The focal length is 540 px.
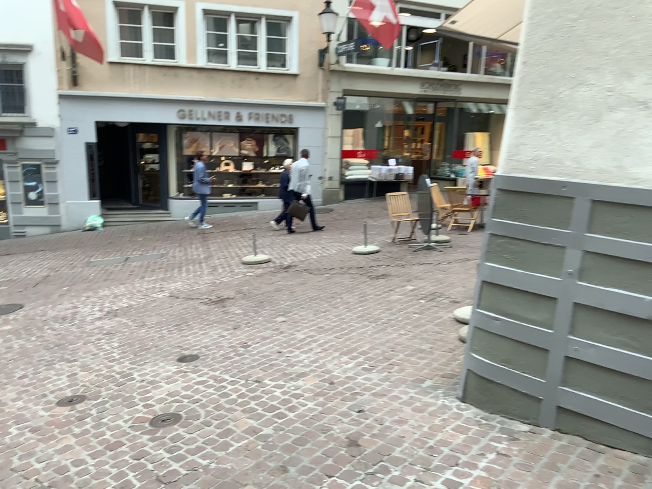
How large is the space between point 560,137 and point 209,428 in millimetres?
2602

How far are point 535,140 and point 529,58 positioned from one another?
0.44 metres

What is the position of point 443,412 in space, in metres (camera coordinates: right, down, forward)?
(0.75, 1.03, 3.32)

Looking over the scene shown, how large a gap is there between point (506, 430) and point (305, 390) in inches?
55.0

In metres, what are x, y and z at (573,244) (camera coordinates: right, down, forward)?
(1.29, 0.00, 2.77)

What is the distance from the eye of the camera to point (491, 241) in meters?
3.14

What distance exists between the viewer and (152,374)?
4289mm

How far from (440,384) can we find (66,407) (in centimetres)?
262

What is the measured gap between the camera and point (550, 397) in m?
2.86

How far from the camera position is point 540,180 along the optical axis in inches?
114

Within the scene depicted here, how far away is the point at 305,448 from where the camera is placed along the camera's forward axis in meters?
2.99

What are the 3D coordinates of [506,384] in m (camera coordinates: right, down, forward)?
(1.05, 0.79, 3.05)

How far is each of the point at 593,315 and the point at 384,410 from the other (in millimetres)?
1369

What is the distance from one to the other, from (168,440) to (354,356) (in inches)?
69.1

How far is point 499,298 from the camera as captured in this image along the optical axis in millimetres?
3105

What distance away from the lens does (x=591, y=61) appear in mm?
2711

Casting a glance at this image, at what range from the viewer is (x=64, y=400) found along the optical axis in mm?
3945

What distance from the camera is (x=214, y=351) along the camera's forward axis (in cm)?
478
